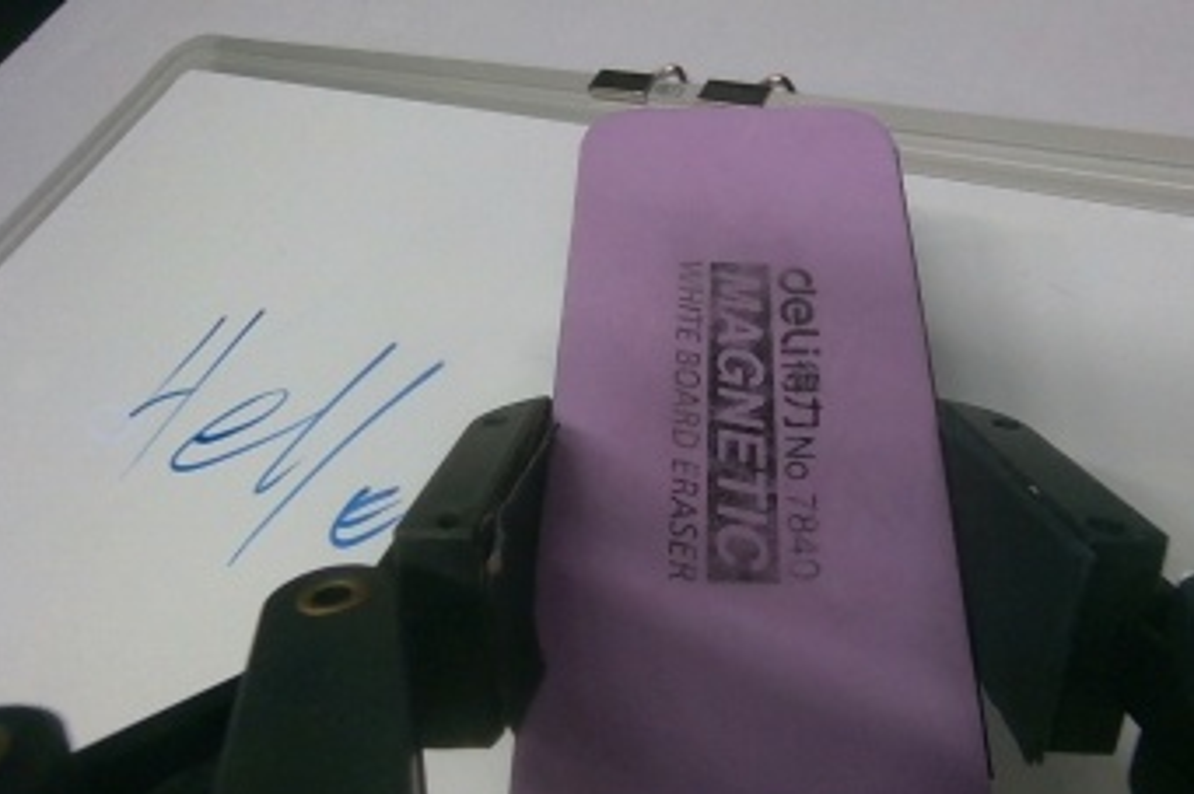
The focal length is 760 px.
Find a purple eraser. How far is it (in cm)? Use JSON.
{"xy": [754, 708], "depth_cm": 7.8}
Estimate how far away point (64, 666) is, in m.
0.171
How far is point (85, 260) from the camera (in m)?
0.250
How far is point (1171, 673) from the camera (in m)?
0.062
